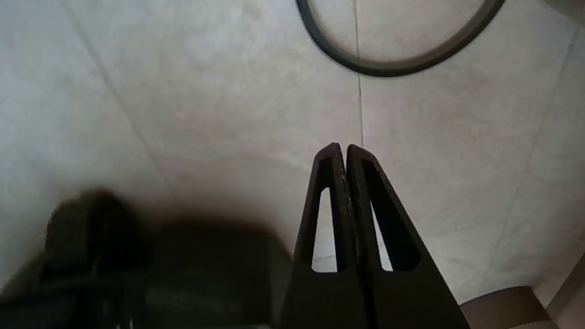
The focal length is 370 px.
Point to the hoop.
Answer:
[395,68]

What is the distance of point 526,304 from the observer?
916 mm

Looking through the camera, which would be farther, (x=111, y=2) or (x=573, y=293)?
(x=573, y=293)

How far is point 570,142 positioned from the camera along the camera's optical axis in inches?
24.38

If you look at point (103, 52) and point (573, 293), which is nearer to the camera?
point (103, 52)

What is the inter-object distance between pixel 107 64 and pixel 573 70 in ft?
2.050

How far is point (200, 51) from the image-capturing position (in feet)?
1.460

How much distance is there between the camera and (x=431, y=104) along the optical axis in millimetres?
532

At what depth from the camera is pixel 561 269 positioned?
91.8 centimetres

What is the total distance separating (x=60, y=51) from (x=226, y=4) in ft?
0.629

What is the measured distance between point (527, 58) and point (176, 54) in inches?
18.14

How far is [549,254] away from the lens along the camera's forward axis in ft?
2.827

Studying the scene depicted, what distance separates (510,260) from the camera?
85.7 cm

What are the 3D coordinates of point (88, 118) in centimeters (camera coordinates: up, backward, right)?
(5.9, -49.1, -25.8)

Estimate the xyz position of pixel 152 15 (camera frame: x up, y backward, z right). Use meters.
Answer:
(0.160, -0.413, -0.149)

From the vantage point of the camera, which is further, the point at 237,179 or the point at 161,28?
the point at 237,179

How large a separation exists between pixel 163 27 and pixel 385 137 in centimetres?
33.7

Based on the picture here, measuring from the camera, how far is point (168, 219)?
0.634 m
